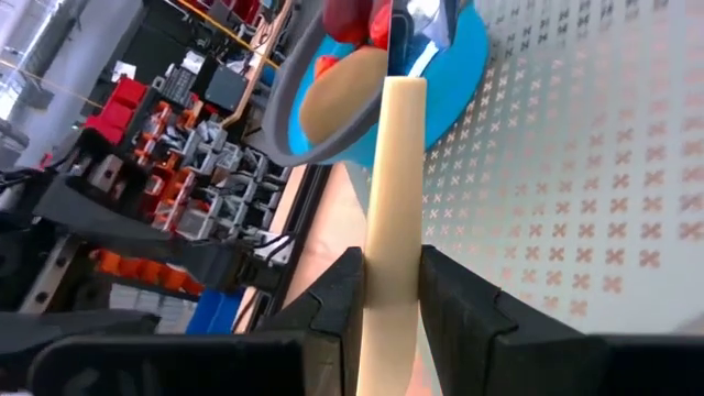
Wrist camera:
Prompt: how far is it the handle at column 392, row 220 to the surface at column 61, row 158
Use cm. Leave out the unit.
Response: 22.4

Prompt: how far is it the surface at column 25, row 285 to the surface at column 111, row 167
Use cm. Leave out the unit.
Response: 8.2

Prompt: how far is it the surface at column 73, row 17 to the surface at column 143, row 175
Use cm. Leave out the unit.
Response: 503.5

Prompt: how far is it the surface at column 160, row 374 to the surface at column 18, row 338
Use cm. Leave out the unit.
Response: 19.0

